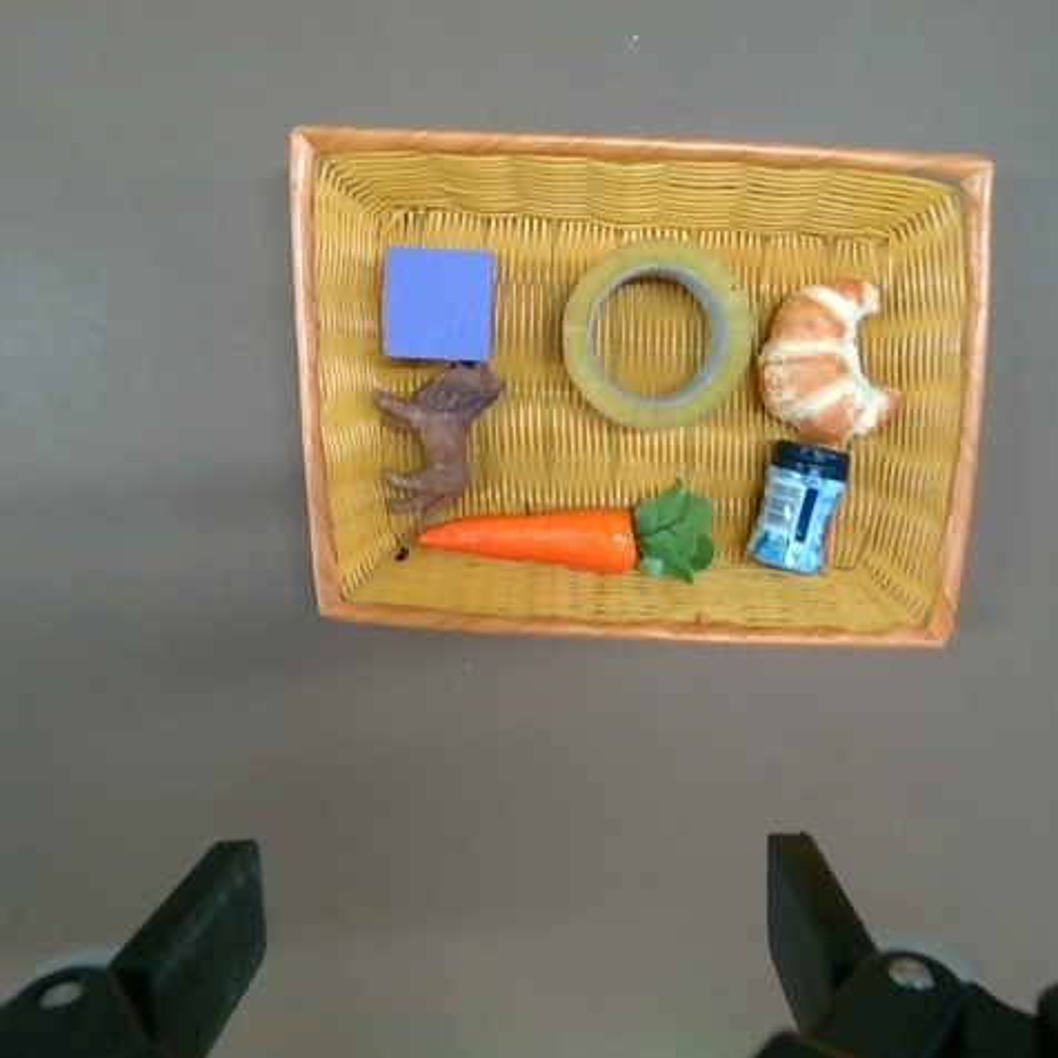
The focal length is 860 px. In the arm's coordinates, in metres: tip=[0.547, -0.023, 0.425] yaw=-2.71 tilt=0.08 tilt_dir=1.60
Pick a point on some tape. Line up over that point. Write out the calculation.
Tape: at (581, 334)
Spot straight below the gripper: (571, 511)
Error right in the image ≈ 0.008 m
Error up in the image ≈ 0.110 m
Image right, in the arm's axes = (cos(yaw), sin(yaw)) = (cos(-2.71), sin(-2.71)) = (-0.908, -0.418)
Image up, in the arm's axes = (-sin(yaw), cos(yaw)) = (0.418, -0.908)
Move = error right · image right + error up · image up = 0.008 · (-0.908, -0.418) + 0.110 · (0.418, -0.908) = (0.039, -0.103) m
Target = tip + move = (0.547, -0.023) + (0.039, -0.103) = (0.586, -0.126) m
Length of the move = √(0.039² + (-0.103)²) = 0.110 m
Lined up to begin with (within 0.02 m)? 0.110 ≥ 0.02, so no
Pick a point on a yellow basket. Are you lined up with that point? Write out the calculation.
Yellow basket: at (636, 145)
Spot straight below the gripper: (571, 511)
Error right in the image ≈ 0.038 m
Error up in the image ≈ 0.210 m
Image right, in the arm's axes = (cos(yaw), sin(yaw)) = (cos(-2.71), sin(-2.71)) = (-0.908, -0.418)
Image up, in the arm's axes = (-sin(yaw), cos(yaw)) = (0.418, -0.908)
Move = error right · image right + error up · image up = 0.038 · (-0.908, -0.418) + 0.210 · (0.418, -0.908) = (0.053, -0.207) m
Target = tip + move = (0.547, -0.023) + (0.053, -0.207) = (0.600, -0.230) m
Length of the move = √(0.053² + (-0.207)²) = 0.214 m
Lined up (within 0.02 m)? 0.214 ≥ 0.02, so no
